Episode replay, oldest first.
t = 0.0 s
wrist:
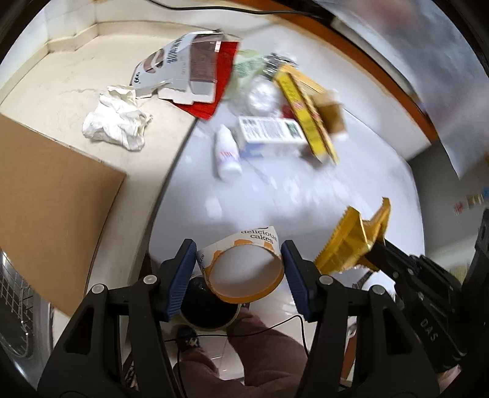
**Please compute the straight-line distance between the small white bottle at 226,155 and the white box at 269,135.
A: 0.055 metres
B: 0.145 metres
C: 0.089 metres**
A

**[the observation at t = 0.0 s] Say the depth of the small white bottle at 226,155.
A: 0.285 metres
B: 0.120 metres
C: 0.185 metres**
C

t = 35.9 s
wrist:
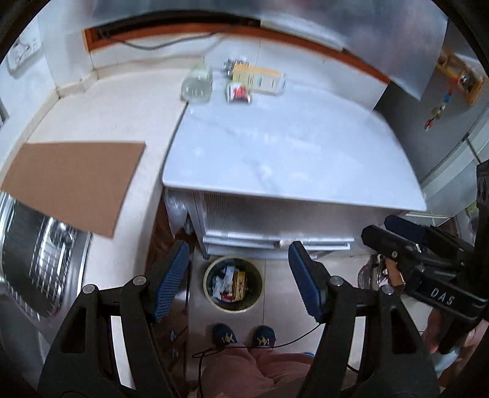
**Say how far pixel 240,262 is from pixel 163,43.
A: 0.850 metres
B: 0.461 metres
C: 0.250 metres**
A

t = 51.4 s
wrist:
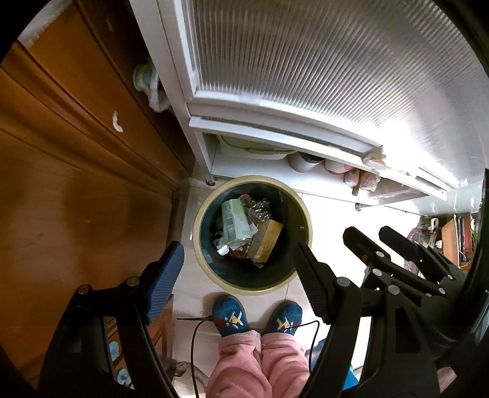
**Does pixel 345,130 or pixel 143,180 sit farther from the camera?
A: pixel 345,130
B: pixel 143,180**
B

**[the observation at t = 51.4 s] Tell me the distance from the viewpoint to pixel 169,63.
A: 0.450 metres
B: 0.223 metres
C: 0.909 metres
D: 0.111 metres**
D

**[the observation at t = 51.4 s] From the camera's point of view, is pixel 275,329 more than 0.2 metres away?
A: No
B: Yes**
B

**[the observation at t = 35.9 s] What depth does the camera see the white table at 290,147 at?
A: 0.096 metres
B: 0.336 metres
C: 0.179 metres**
B

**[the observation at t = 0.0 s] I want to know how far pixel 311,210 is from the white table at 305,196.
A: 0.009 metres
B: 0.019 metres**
B

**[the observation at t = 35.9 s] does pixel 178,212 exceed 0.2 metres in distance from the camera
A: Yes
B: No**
A

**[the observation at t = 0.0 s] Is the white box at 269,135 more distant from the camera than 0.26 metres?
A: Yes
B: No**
B

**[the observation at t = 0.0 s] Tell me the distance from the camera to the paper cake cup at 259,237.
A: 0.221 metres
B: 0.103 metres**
B

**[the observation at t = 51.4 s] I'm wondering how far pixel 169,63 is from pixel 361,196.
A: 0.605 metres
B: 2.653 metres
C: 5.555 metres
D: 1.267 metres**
A

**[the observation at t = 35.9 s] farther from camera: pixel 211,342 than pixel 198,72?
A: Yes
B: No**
A

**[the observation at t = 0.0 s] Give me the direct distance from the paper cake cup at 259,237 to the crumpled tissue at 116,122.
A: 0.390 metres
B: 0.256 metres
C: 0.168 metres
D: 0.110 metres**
C

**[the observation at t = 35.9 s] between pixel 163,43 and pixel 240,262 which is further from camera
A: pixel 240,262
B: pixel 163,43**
A

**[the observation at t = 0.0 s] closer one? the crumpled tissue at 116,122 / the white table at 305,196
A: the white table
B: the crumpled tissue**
B

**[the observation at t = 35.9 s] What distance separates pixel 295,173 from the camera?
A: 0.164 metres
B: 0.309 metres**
B

